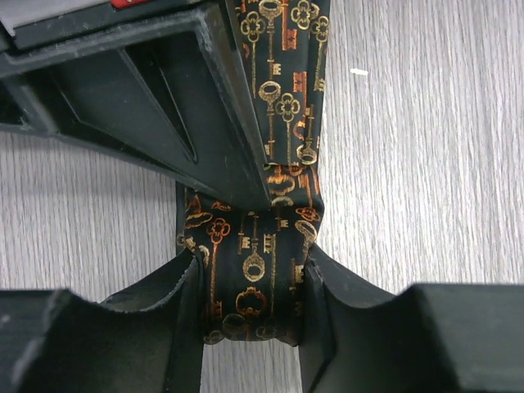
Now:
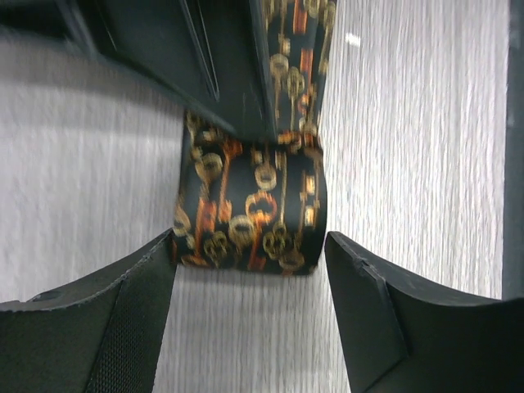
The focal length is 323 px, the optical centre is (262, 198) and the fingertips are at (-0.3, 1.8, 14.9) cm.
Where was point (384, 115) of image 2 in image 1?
[403, 150]
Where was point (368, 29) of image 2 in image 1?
[375, 56]
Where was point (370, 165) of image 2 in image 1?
[393, 207]
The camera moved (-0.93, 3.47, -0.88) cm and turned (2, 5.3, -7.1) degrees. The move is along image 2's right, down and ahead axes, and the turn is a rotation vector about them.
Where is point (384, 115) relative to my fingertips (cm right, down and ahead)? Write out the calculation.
Same point in image 1: (403, 150)
Lens distortion: small
Without the rotation = (403, 150) rotated by (-2, -5.3, 7.1) degrees = (372, 178)
Parallax in y = 178 − 115 = 63 px
Pixels from centre = 178 − 198 = -20 px
Depth = (focal length × move down − pixels from centre × move ahead) / parallax = (323 × 3.47 − (-20) × (-0.88)) / 63 = (1120.81 − 17.6) / 63 = 1103.21 / 63 = 17.5 cm
Right of the camera = (x − centre x) × depth / focal length = (384 − 262) × 17.5 / 323 = 6.6 cm
Down from the camera = (y − centre y) × depth / focal length = (115 − 198) × 17.5 / 323 = -4.5 cm
Offset = (right, down, depth) − fingertips = (6.6, -4.5, 17.5) − (-0.3, 1.8, 14.9) = (6.9, -6.3, 2.6) cm
Would closing now pinch that exact spot? no
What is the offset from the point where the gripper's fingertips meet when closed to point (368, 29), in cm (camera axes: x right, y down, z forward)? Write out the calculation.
Same point in image 1: (375, 56)
Lens distortion: small
Without the rotation = (375, 56) rotated by (-2, -5.3, 7.1) degrees = (356, 86)
Parallax in y = 86 − 29 = 57 px
Pixels from centre = 86 − 198 = -112 px
Depth = (focal length × move down − pixels from centre × move ahead) / parallax = (323 × 3.47 − (-112) × (-0.88)) / 57 = (1120.81 − 98.56) / 57 = 1022.25 / 57 = 17.9 cm
Right of the camera ≈ 6.0 cm
Down from the camera ≈ -9.5 cm
Offset = (right, down, depth) − fingertips = (6.0, -9.5, 17.9) − (-0.3, 1.8, 14.9) = (6.3, -11.3, 3.0) cm
Would closing now pinch that exact spot? no
